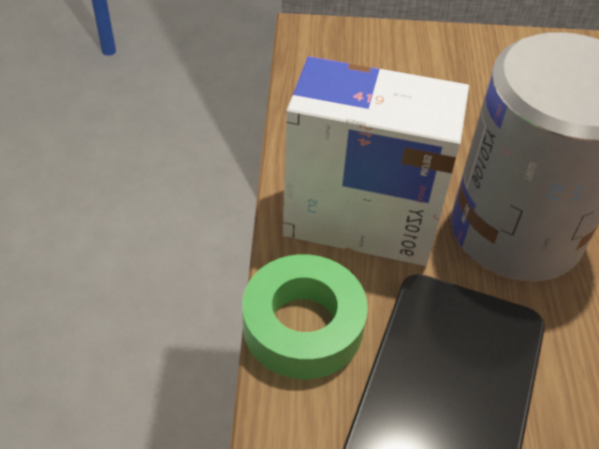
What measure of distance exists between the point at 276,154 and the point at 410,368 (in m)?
0.163

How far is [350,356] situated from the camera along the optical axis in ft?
1.185

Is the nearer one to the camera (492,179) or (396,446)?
(396,446)

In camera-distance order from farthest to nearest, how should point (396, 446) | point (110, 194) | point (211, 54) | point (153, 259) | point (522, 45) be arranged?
1. point (211, 54)
2. point (110, 194)
3. point (153, 259)
4. point (522, 45)
5. point (396, 446)

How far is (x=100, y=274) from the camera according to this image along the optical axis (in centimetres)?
113.6

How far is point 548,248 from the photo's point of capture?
37.3 cm

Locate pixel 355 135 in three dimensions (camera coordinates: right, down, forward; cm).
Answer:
(2.6, -4.1, 34.5)

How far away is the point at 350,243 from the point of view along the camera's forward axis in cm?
40.4

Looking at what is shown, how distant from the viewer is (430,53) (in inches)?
20.68

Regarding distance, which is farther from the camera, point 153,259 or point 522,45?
point 153,259

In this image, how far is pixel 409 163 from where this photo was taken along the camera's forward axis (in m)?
0.350

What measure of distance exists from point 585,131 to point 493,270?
103 mm

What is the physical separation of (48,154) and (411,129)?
3.531ft

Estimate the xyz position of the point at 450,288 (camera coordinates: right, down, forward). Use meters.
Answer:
(0.077, 0.033, 0.385)

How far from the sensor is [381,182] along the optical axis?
0.364 metres

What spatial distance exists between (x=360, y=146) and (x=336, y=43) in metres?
0.201

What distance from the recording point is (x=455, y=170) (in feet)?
1.482
